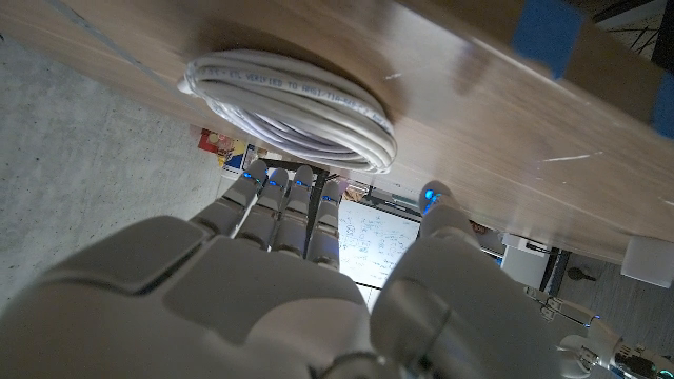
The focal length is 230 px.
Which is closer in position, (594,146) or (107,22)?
(594,146)

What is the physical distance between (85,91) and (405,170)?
0.60 m

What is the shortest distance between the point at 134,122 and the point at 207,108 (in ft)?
1.33

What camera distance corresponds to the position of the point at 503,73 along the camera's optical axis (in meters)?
0.09

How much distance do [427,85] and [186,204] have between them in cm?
129.5

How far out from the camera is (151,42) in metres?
0.17

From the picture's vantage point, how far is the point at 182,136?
90.7 cm

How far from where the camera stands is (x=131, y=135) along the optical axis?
607mm

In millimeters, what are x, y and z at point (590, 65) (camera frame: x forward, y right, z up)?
(82, 91, 42)

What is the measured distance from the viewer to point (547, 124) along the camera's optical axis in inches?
4.28

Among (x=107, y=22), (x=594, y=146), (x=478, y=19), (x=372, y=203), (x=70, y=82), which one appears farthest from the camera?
(x=372, y=203)

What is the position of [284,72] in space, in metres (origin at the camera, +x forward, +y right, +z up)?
(0.116, -0.024, 0.057)

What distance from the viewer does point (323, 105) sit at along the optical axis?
11.9 cm

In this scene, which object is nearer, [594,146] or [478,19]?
[478,19]

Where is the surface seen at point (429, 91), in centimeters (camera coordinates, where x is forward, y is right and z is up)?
(11.3, 4.7, 4.7)

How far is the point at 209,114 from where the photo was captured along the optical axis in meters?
0.41

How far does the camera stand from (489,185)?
0.870ft

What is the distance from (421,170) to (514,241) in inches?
38.10

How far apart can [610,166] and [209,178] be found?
1552mm

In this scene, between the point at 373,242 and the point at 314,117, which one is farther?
the point at 373,242

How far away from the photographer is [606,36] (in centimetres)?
8.2

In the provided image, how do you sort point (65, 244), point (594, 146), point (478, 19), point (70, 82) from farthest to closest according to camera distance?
point (65, 244) → point (70, 82) → point (594, 146) → point (478, 19)

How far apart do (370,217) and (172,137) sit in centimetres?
196.9
